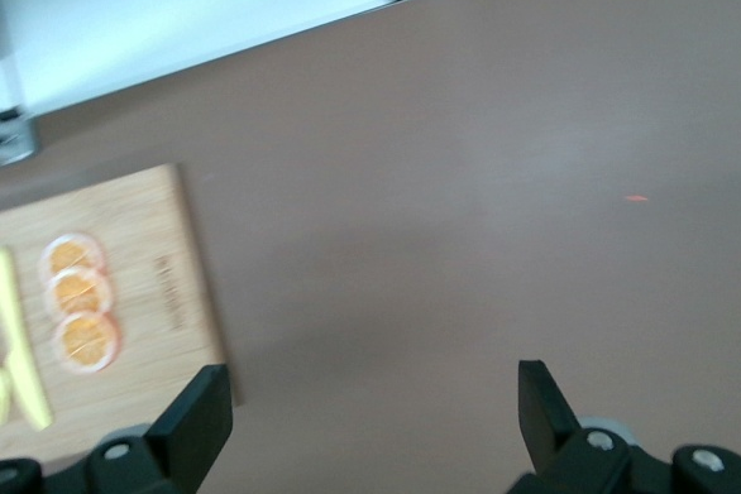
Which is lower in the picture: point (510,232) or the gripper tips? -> The gripper tips
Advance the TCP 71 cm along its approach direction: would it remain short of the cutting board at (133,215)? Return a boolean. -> False
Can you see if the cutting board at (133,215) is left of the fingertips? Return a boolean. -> True
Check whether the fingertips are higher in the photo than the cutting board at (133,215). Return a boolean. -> False
